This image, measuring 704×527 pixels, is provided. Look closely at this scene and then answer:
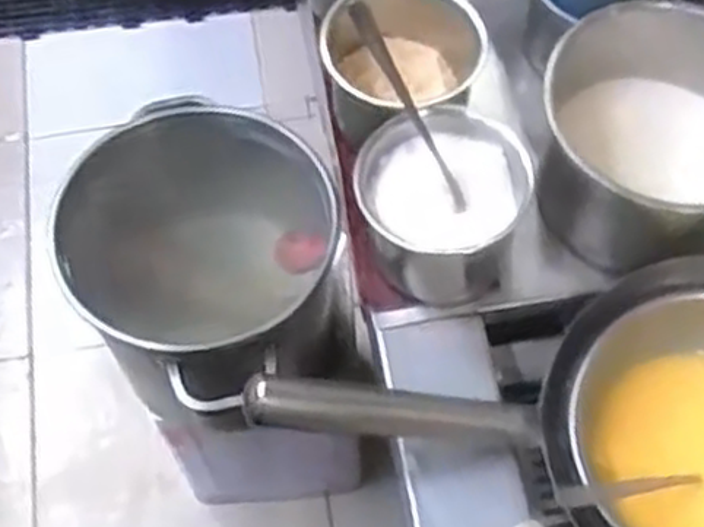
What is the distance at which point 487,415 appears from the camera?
0.670 metres

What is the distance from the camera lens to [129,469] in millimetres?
1448

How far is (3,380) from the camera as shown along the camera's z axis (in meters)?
1.511

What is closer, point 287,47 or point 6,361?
point 6,361

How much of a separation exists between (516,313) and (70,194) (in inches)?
20.25

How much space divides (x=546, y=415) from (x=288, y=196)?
443 millimetres

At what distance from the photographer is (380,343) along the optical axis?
743 millimetres

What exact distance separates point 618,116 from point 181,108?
436mm

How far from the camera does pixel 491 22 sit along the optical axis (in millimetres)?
865

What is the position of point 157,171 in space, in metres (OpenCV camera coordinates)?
(-0.196, -0.093, 1.042)

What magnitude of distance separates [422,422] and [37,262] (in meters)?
1.054

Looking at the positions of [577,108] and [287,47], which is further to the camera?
[287,47]

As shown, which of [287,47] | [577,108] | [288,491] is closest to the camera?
[577,108]

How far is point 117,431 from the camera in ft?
4.804

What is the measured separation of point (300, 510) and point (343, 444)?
0.120m

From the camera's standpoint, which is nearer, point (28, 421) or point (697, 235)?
point (697, 235)

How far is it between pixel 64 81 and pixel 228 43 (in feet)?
0.933

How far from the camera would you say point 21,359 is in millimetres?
1518

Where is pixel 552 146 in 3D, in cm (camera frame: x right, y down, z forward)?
(15.3, -8.9, 77.2)

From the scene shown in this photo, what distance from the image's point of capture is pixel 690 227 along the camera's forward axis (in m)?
0.704

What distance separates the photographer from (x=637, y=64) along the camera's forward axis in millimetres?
767

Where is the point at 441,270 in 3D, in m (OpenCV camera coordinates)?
(0.066, 0.005, 0.744)

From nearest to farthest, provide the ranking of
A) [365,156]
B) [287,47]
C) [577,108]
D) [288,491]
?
[365,156] → [577,108] → [288,491] → [287,47]
